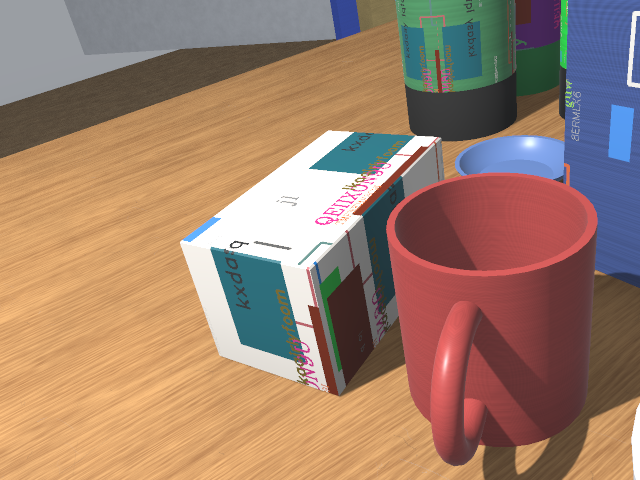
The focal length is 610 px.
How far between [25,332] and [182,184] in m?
0.187

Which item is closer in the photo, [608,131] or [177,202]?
[608,131]

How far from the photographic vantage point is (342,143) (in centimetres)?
33.1

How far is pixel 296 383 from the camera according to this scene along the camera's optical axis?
277 millimetres

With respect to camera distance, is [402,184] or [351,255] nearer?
[351,255]

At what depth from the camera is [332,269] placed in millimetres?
244

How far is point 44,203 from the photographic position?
1.706 feet

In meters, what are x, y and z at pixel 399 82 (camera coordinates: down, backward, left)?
(-0.163, -0.627, -0.082)

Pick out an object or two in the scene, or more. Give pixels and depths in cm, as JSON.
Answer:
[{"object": "bowl", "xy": [514, 157], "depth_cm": 42.1}, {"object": "mug", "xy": [506, 307], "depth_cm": 19.4}]

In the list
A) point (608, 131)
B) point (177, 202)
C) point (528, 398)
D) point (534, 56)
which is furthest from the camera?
point (534, 56)

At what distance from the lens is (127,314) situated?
350 millimetres

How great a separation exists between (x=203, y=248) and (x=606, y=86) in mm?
186

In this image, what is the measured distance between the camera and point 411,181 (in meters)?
0.293

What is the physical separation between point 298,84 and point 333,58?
0.096 m

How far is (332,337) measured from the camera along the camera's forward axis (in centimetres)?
25.2

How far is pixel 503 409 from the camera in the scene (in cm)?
21.7

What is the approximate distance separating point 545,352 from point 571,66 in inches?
5.36

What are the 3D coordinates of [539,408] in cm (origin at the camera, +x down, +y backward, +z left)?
(6.1, -21.8, -7.9)
